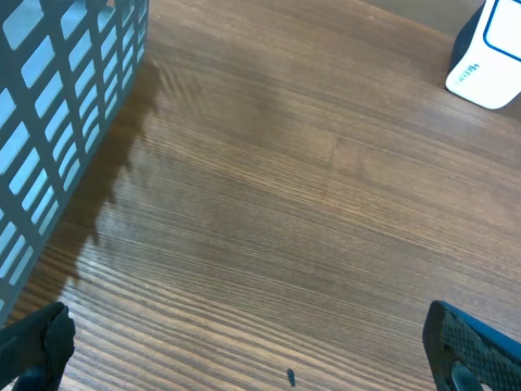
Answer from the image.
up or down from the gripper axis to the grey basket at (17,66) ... Up.
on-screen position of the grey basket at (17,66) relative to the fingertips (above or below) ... Above.
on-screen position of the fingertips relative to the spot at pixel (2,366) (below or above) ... Above.
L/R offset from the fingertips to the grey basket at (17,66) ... 98 mm left.
